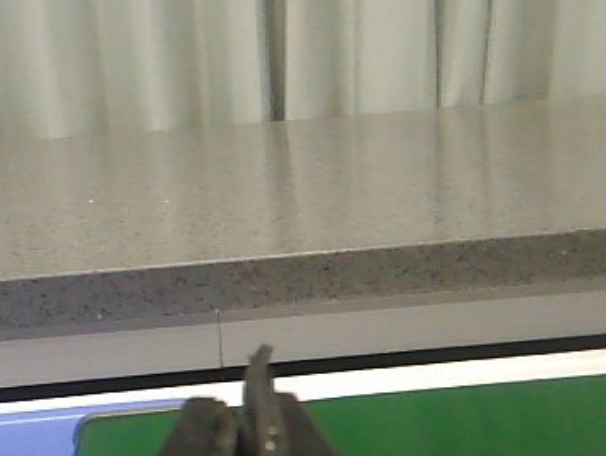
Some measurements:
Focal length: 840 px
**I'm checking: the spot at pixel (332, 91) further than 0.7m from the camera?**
yes

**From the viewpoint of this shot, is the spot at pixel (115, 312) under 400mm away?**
no

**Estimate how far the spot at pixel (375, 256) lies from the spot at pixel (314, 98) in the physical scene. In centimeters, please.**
67cm

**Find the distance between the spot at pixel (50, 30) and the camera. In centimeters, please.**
111cm

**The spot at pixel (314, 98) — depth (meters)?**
1.24m

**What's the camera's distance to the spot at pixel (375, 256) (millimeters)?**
613mm

